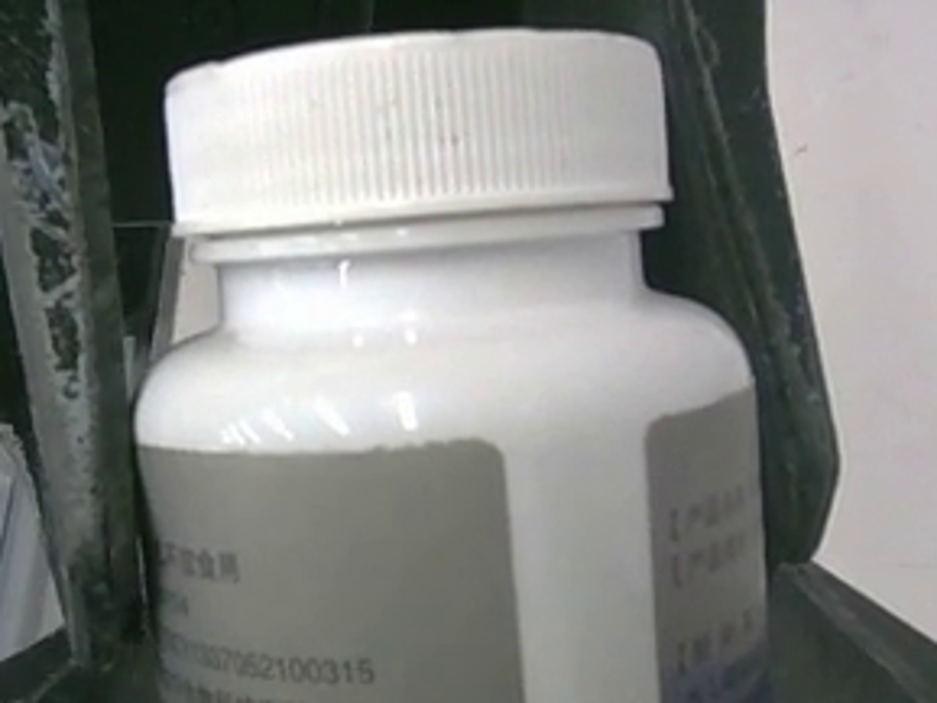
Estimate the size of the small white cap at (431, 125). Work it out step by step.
True span ~ 3.8 cm
Opposite edges: (168, 145), (663, 108)
Span in pixels = sqrt((663 - 168)**2 + (145 - 108)**2) = 496 px
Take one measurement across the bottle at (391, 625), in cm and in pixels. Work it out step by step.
True span ~ 4.8 cm
Opposite edges: (161, 637), (763, 606)
Span in pixels = sqrt((763 - 161)**2 + (637 - 606)**2) = 603 px
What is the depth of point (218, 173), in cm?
9.1
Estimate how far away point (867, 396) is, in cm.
45.2
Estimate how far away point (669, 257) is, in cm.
12.1
